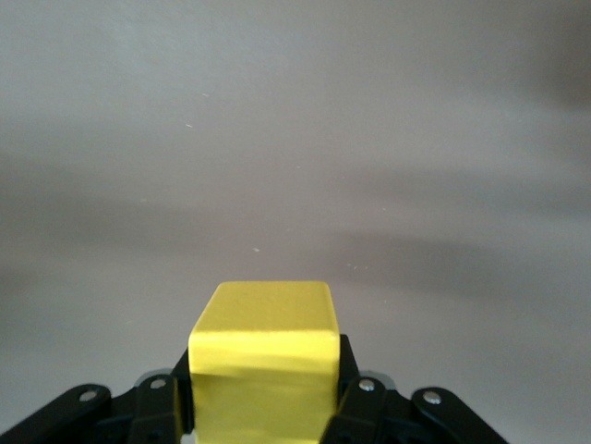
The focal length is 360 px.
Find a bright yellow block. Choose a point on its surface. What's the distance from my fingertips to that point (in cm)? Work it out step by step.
Where the fingertips would meet: pixel (274, 353), depth ≈ 16.4 cm
Bright yellow block: pixel (263, 339), depth ≈ 11.6 cm
Ahead = object depth - fingertip depth = 11.6 - 16.4 = -4.8 cm
Right of the fingertips ≈ 0.0 cm
Down from the fingertips ≈ -2.2 cm
Straight-line distance = √(ahead² + right² + down²) = √((-4.8)² + 0.0² + (-2.2)²) = 5.3 cm
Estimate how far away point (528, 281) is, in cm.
37.9
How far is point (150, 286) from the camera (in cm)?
41.4
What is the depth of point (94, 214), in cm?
39.0
